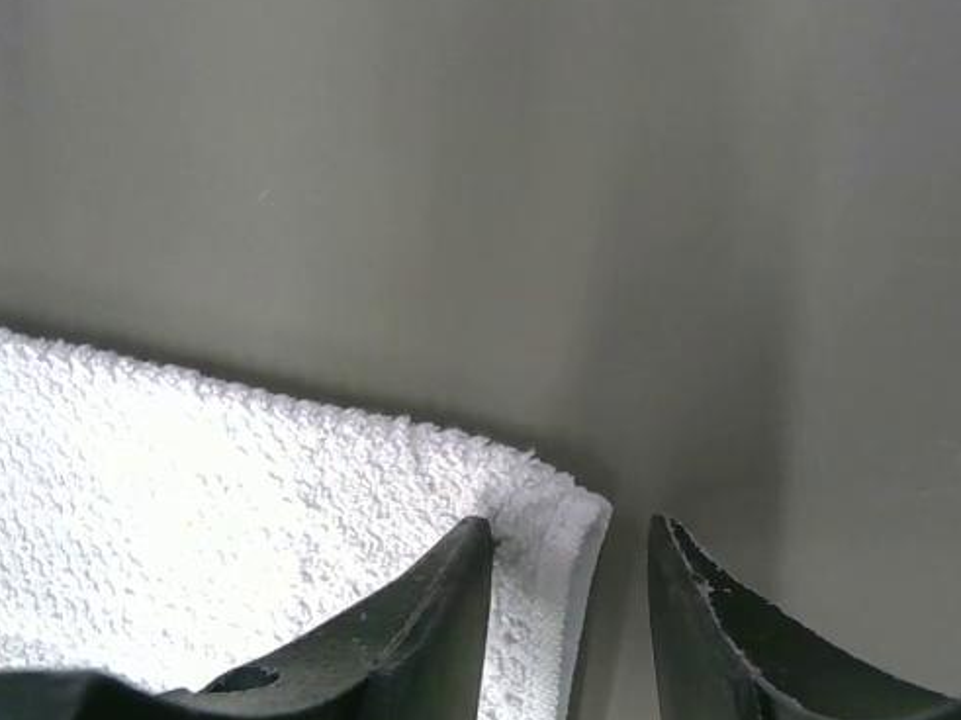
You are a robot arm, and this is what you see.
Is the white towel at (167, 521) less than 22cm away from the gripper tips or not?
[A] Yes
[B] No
A
